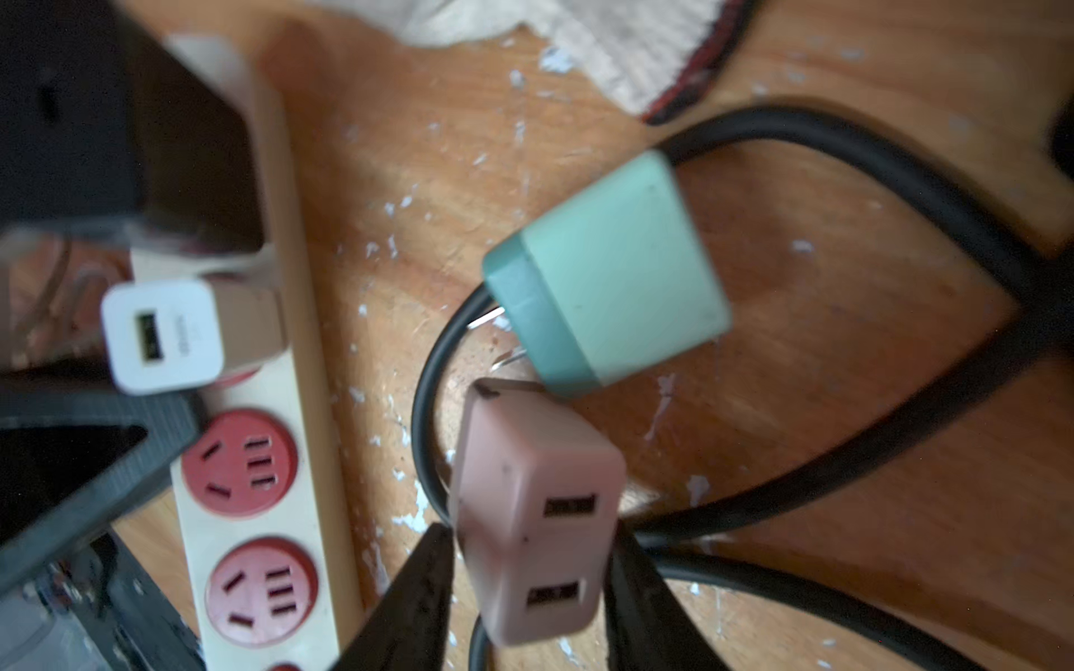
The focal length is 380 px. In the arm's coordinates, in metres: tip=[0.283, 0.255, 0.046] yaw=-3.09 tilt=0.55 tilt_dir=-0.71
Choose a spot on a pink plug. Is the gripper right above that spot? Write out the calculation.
Pink plug: pixel (535, 495)
Where the gripper would land: (528, 542)
Error right in the picture ≈ 0.008 m
Error up in the picture ≈ 0.022 m
Picture right, in the arm's axes = (cos(yaw), sin(yaw)) = (cos(-3.09), sin(-3.09)) = (-0.999, -0.052)
Picture up, in the arm's axes = (-sin(yaw), cos(yaw)) = (0.052, -0.999)
Move = error right × picture right + error up × picture up = 0.008 × (-0.999, -0.052) + 0.022 × (0.052, -0.999) = (-0.007, -0.022) m
New position = tip + move = (0.283, 0.255) + (-0.007, -0.022) = (0.276, 0.233) m
Distance to move = √((-0.007)² + (-0.022)²) = 0.023 m
Lined up (within 0.02 m)? 0.023 ≥ 0.02, so no
